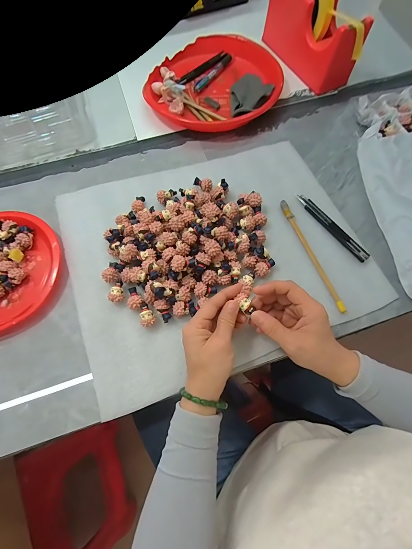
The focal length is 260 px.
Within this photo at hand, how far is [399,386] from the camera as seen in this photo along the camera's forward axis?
28.1cm

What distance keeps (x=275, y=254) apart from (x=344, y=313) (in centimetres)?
12.0

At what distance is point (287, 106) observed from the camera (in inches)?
20.25

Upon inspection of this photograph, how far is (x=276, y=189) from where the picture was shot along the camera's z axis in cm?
42.5

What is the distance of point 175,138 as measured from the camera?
18.88 inches

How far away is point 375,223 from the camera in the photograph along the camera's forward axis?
375 millimetres

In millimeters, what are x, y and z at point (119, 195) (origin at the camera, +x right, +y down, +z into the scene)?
(-138, -127, 416)

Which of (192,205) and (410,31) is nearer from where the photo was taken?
(192,205)

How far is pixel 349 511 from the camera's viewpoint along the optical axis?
0.627 ft

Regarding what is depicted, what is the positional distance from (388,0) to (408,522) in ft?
3.255

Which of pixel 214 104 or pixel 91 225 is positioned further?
pixel 214 104

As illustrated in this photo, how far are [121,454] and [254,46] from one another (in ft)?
3.766

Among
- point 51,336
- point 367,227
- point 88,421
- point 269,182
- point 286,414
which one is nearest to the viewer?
point 88,421

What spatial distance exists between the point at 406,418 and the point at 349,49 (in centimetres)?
57.9

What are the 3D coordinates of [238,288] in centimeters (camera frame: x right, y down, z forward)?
(3.7, 1.6, 30.0)

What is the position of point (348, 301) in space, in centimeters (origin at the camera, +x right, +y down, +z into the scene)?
(19.1, 3.6, 34.9)

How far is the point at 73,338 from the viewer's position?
0.338m

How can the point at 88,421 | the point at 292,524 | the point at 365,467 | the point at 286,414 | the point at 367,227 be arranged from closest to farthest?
1. the point at 292,524
2. the point at 365,467
3. the point at 88,421
4. the point at 367,227
5. the point at 286,414

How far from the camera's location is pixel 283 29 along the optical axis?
1.745 feet

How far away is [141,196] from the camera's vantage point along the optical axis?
16.20 inches

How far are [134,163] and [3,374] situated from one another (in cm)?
36.5

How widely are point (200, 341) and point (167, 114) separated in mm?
423
